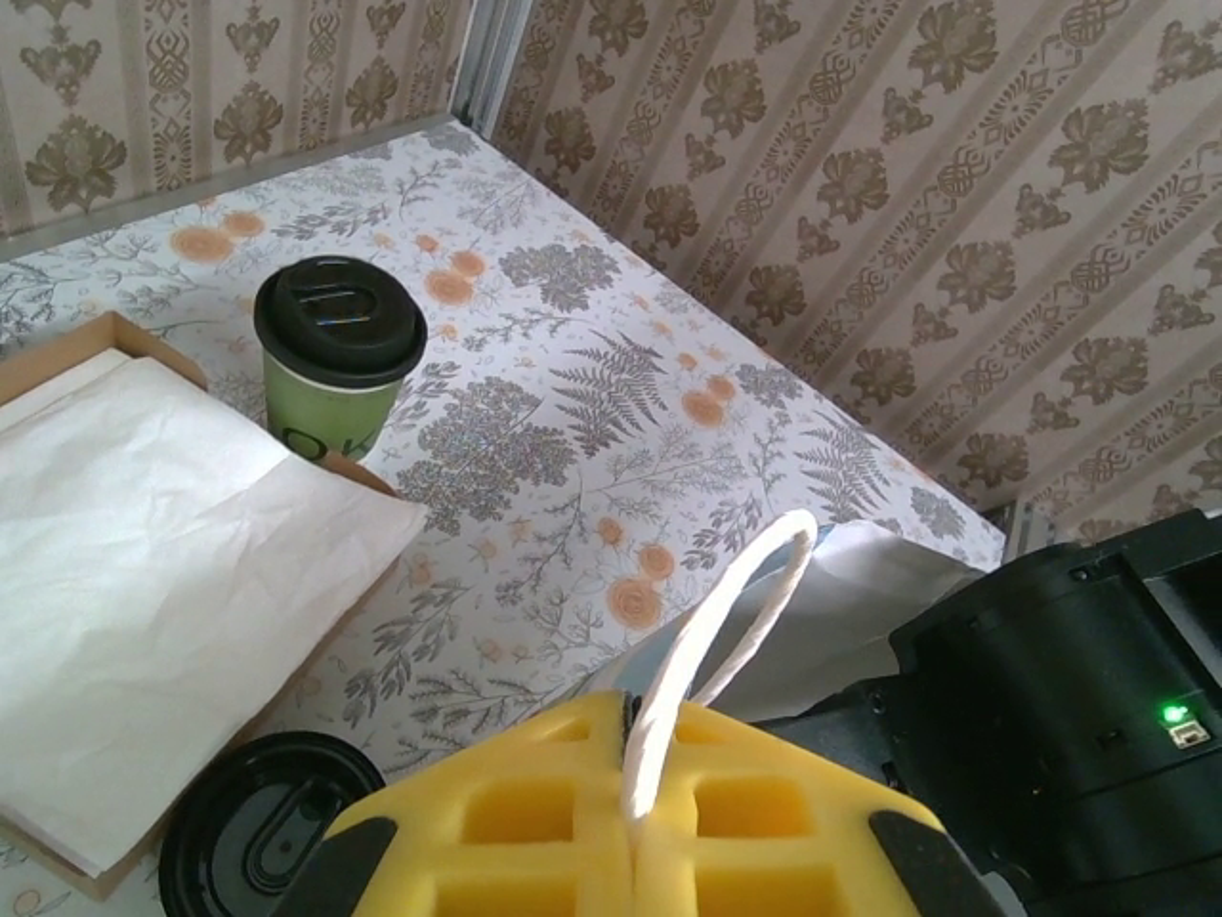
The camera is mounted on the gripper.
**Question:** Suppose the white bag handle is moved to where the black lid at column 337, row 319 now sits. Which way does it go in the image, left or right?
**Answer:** Left.

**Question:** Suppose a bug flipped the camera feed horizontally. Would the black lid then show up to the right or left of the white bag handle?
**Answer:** Right.

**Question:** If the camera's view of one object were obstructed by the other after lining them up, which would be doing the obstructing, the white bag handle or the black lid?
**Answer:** The white bag handle.

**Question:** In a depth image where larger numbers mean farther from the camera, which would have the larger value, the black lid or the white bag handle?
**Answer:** The black lid.

